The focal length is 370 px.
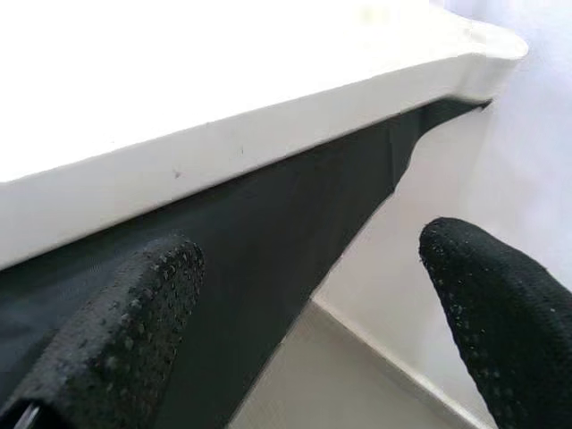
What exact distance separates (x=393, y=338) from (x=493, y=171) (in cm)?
45.7

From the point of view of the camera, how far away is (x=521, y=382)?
0.206 ft

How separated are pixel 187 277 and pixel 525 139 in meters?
0.463

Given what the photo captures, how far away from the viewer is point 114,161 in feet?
0.401

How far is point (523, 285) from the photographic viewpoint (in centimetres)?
6.6

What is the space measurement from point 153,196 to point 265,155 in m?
0.059

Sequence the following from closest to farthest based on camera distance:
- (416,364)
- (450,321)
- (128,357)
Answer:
(128,357)
(450,321)
(416,364)

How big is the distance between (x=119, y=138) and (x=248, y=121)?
54 mm

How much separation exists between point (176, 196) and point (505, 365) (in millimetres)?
127

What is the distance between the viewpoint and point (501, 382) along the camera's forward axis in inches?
2.65

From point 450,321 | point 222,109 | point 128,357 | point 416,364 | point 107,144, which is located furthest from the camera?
point 416,364

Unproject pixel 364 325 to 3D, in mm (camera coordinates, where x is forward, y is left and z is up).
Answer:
(809, -169, -246)

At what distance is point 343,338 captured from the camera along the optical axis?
2.819ft

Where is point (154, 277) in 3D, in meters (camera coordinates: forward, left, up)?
(0.074, 0.027, -0.013)

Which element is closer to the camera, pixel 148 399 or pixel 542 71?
pixel 148 399

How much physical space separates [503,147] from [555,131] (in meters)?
0.053

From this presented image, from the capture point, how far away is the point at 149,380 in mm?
69

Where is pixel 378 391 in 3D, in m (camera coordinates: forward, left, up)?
(0.839, -0.209, -0.407)

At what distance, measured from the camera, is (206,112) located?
14.5 cm

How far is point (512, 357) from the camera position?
65 millimetres

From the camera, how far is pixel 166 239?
9.0 centimetres

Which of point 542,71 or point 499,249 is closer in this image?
point 499,249

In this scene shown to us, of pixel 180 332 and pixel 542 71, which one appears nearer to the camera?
pixel 180 332
